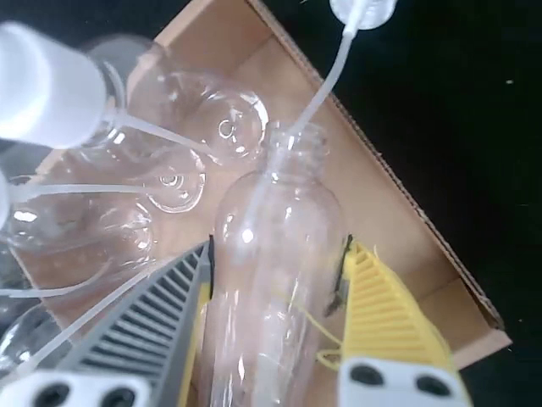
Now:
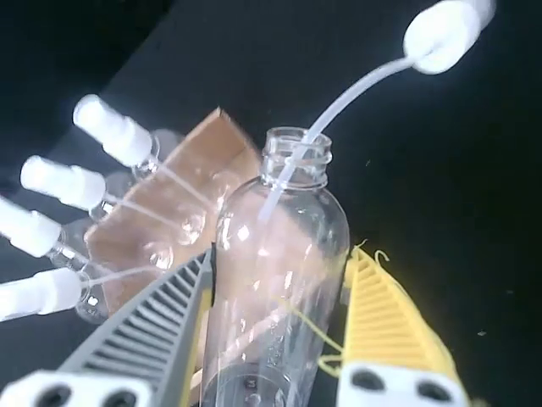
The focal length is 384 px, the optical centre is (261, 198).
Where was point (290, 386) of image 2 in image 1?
moved
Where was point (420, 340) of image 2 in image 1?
on the gripper
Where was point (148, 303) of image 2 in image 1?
on the gripper
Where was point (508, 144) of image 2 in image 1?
out of view
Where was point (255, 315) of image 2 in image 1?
moved
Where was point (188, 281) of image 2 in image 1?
on the gripper
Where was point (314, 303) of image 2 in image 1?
moved
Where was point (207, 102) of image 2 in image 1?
out of view
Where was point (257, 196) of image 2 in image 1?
moved
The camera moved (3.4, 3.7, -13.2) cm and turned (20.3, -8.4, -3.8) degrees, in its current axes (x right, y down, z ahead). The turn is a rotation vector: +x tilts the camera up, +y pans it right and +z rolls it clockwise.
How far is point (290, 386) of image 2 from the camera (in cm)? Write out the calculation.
Same point in image 1: it moved, so can't triangulate
Depth by eye: about 12.8 cm
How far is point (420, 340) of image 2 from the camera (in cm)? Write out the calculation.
Same point in image 1: it moves with the camera, so can't triangulate
Depth by eye: about 8.6 cm
